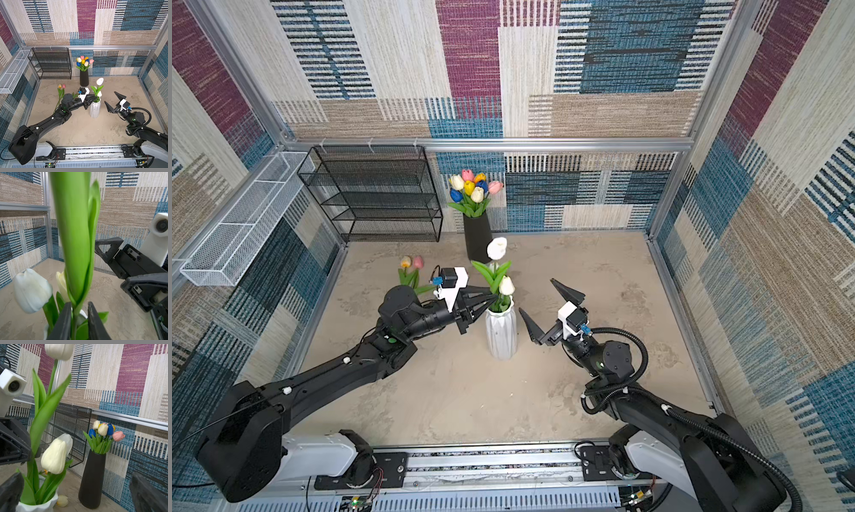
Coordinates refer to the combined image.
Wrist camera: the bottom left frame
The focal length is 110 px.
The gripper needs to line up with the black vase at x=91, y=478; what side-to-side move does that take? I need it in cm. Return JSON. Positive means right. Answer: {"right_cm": 6.5}
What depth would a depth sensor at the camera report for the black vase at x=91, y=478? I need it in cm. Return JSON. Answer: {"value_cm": 47.1}
